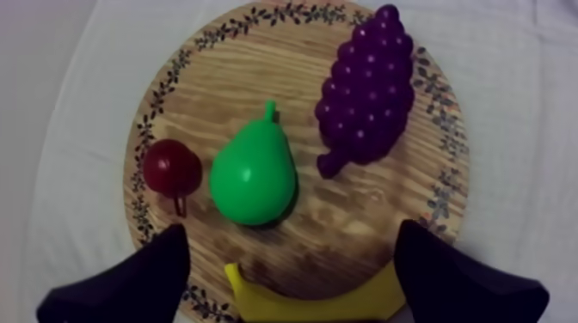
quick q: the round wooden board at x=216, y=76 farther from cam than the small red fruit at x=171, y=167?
Yes.
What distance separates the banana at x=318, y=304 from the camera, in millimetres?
224 mm.
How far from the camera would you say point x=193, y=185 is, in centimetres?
30.2 cm.
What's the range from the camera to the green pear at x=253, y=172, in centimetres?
23.5 cm.
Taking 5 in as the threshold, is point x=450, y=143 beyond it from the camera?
Yes.
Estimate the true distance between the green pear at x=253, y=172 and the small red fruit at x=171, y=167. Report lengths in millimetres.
86 mm.
